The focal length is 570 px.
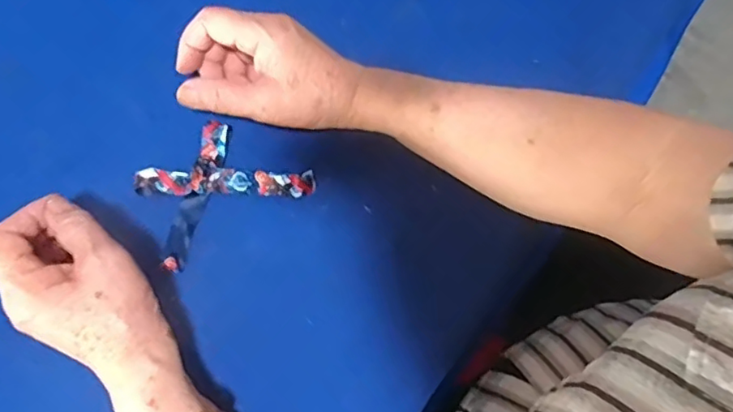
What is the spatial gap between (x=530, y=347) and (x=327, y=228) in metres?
0.190

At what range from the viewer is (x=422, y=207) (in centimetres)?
45.6

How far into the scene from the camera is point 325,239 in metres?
0.444

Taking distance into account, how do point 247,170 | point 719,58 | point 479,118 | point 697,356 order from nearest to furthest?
point 697,356 → point 479,118 → point 247,170 → point 719,58

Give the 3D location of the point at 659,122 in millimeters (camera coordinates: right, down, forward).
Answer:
(196, -56, 380)

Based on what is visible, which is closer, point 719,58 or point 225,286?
point 225,286

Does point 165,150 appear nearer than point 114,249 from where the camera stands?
No

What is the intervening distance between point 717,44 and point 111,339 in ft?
5.092

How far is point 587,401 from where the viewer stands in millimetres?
264

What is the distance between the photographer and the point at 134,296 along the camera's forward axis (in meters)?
0.349

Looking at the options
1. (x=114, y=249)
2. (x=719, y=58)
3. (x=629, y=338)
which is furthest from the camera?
(x=719, y=58)

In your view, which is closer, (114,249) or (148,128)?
(114,249)

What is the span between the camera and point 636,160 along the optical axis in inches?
14.62

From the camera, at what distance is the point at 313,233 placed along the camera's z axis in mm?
444

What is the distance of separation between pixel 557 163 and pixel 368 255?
0.157 m

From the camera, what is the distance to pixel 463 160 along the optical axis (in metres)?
0.420

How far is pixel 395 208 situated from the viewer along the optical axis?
458mm

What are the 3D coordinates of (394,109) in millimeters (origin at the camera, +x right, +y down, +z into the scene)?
(20, -69, 411)

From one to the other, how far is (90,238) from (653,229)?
1.209 ft

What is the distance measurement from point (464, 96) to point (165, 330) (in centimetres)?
25.5

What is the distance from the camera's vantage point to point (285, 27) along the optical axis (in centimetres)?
40.1

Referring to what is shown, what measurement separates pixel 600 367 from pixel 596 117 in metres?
0.186

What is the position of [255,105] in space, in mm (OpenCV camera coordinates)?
(-79, -71, 401)
